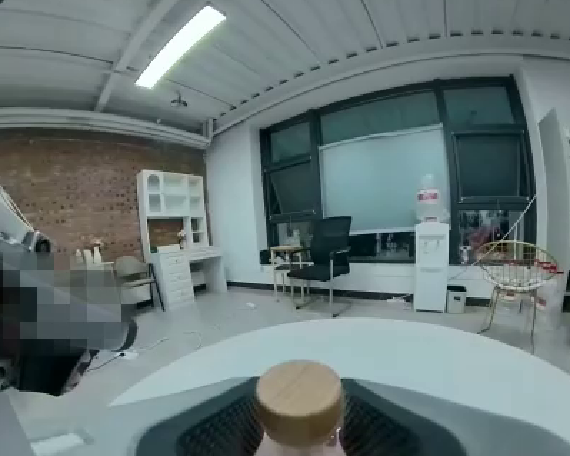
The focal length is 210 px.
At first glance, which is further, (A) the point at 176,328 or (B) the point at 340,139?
(B) the point at 340,139

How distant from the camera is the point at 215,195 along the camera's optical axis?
377.0cm

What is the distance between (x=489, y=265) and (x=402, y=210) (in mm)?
1156

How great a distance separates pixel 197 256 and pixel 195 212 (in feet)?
2.765

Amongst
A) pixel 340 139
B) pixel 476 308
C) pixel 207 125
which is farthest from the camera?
pixel 207 125

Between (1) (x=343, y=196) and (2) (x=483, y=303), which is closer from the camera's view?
(2) (x=483, y=303)

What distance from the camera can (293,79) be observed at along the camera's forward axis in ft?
8.871

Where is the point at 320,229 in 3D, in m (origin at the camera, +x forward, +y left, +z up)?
(2.389, -0.394, -0.010)

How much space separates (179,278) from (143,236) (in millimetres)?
817

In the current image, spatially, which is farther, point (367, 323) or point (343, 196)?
point (343, 196)

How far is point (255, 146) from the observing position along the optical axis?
341.1 cm

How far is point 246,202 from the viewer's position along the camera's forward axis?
334.6cm

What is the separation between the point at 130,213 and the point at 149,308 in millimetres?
1369

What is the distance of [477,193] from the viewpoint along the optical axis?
188.9cm

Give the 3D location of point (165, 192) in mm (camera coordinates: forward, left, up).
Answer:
(3026, 1747, 567)

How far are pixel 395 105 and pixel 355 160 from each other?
0.886 metres

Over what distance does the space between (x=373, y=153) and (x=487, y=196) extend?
1.427 metres

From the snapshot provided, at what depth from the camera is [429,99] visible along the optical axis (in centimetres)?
220.2

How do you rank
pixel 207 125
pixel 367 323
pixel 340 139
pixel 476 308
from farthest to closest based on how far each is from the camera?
pixel 207 125, pixel 340 139, pixel 476 308, pixel 367 323

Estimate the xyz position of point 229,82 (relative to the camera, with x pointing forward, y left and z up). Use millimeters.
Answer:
(2677, 739, 1945)

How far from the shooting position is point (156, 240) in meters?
3.029

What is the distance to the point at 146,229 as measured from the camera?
109.08 inches

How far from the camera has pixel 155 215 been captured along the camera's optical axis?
9.379 ft
